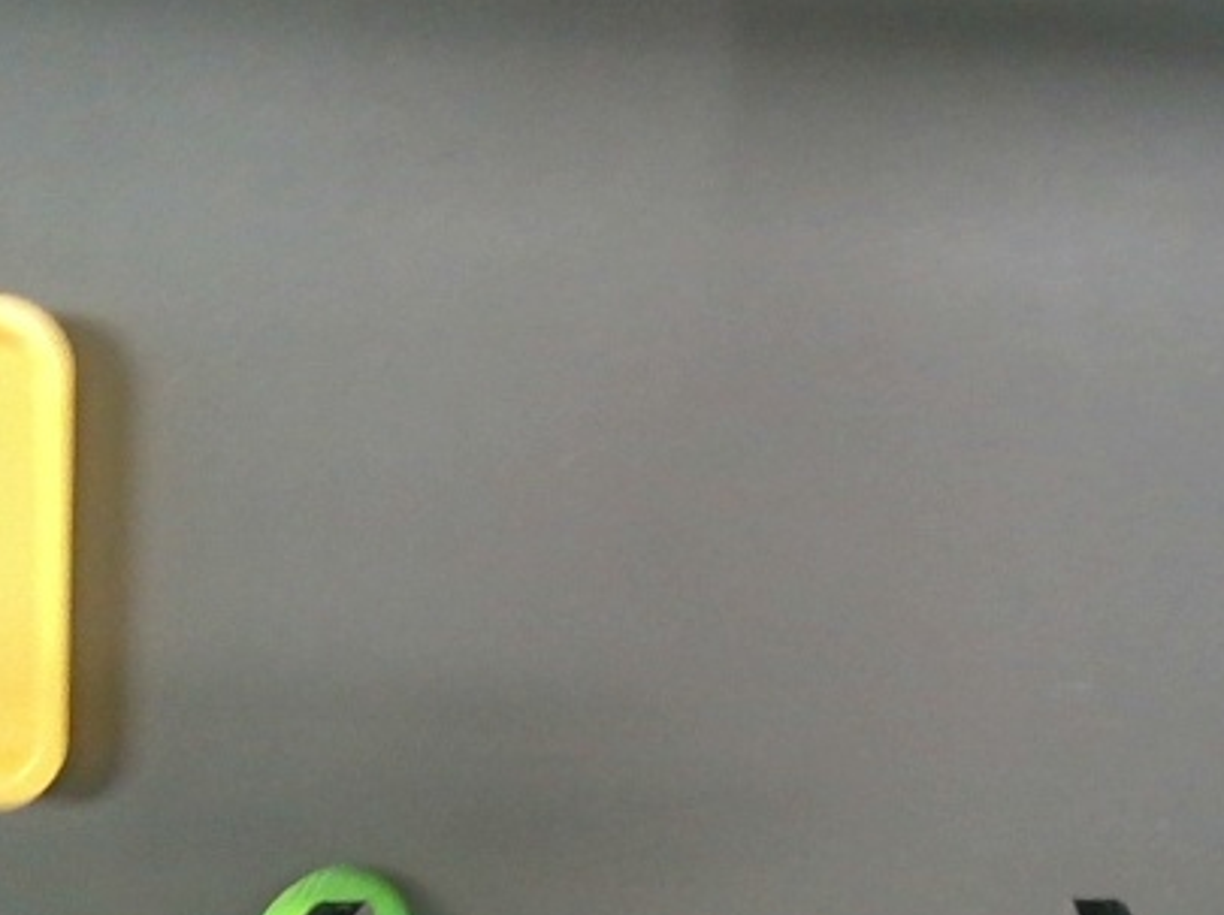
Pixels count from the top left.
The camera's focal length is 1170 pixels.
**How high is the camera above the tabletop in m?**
0.597 m

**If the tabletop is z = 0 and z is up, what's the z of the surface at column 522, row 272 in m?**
0.000 m

